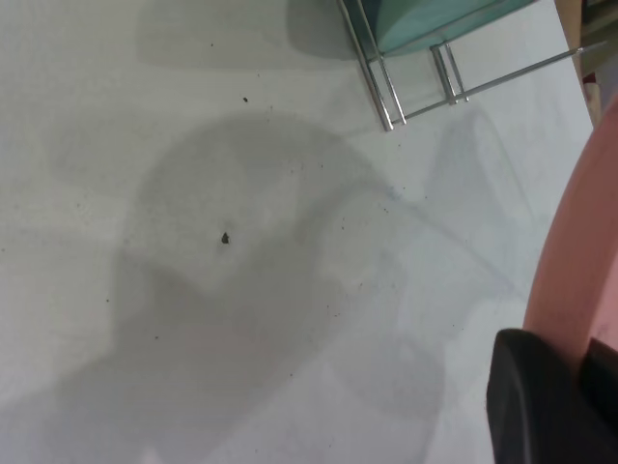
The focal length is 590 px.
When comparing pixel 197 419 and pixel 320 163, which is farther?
pixel 320 163

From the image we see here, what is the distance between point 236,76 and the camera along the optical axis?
0.26 meters

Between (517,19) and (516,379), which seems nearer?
(516,379)

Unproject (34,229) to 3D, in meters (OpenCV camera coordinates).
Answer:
(-0.087, -0.003, 0.185)

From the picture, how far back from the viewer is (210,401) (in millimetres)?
222

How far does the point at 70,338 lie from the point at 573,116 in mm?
518

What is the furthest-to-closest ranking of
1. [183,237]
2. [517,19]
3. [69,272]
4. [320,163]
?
[517,19] → [320,163] → [183,237] → [69,272]

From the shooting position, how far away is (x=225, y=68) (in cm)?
25.4

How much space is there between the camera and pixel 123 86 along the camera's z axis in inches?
8.50

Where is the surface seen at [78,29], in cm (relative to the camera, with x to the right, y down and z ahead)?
(-8.2, -7.3, 20.7)

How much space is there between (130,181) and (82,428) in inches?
3.31

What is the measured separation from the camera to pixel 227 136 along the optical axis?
0.25 metres

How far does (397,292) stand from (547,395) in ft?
0.72

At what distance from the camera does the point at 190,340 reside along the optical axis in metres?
0.22

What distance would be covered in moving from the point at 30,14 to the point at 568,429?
19.7 centimetres

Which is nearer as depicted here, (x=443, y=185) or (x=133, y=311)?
(x=133, y=311)

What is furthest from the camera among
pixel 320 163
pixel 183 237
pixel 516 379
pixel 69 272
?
pixel 320 163

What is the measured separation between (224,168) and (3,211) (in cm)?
8.8

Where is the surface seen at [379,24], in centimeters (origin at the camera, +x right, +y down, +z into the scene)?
(3.2, -10.7, 29.6)

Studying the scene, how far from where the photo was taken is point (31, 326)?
0.18 meters

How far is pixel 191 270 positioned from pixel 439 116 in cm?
22.2

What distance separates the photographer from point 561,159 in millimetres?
526

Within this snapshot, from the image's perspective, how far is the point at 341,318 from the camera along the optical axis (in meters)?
0.28
